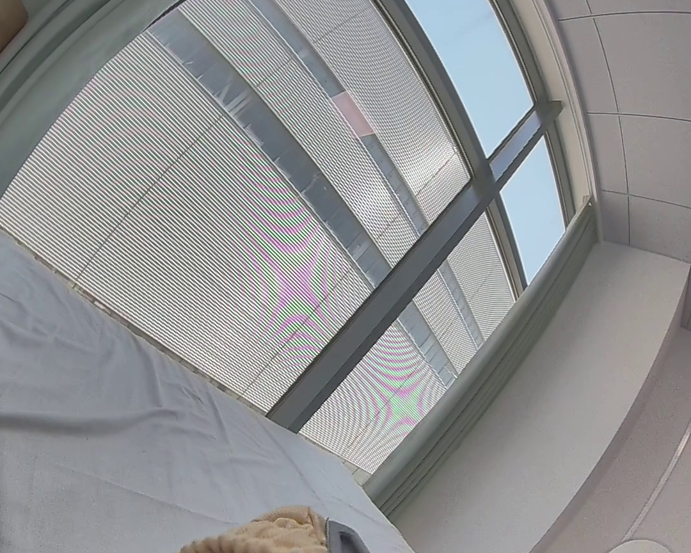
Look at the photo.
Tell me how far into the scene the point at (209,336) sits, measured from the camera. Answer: 1.167m
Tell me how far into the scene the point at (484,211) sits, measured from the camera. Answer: 1.718m
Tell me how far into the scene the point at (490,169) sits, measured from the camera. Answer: 1.781m
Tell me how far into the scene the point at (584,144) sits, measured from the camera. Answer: 1.962m
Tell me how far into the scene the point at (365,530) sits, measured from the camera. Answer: 0.823m
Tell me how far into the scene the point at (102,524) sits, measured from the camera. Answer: 0.234m
